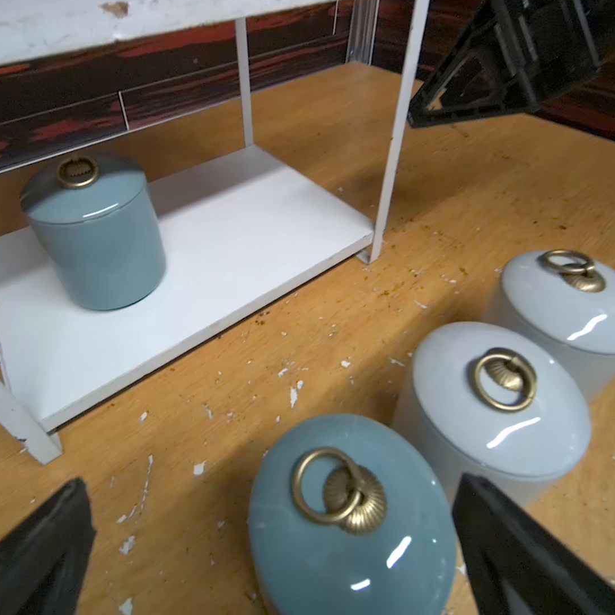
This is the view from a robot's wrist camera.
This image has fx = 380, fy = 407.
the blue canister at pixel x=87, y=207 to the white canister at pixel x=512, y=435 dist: 23.2 centimetres
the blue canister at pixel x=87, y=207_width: 6.8 centimetres
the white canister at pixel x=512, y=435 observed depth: 15.3 centimetres
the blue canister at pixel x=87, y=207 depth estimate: 21.6 centimetres
